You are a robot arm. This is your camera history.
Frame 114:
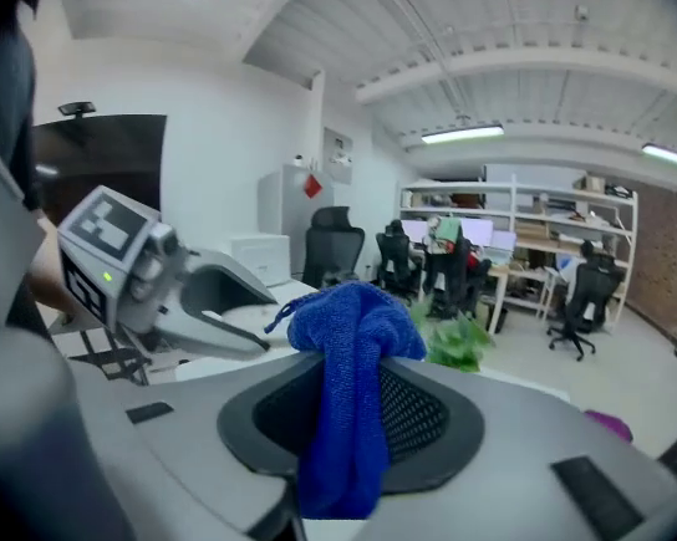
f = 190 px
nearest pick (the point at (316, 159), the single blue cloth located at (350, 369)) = single blue cloth located at (350, 369)
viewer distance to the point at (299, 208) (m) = 1.40
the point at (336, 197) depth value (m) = 2.06
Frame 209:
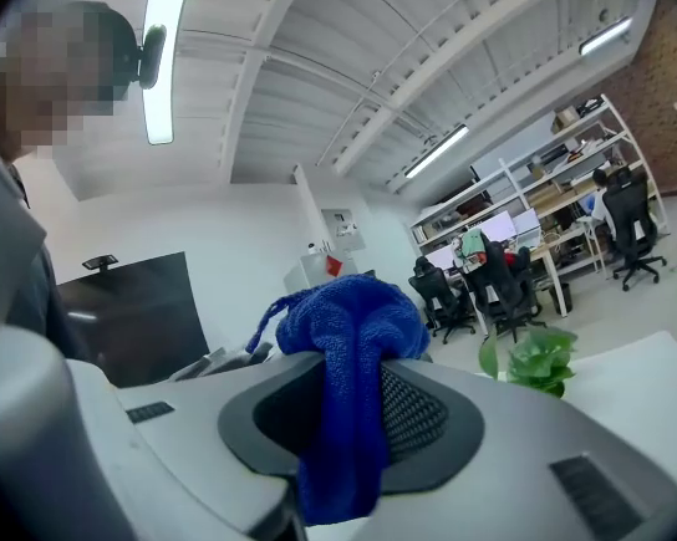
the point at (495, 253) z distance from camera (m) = 1.23
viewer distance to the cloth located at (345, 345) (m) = 0.09
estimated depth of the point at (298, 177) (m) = 2.30
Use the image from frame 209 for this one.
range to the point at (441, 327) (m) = 2.45
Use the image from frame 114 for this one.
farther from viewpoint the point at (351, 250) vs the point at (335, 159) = point at (335, 159)
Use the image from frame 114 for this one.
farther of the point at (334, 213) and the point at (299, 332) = point at (334, 213)
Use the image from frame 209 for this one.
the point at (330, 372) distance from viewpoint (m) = 0.09
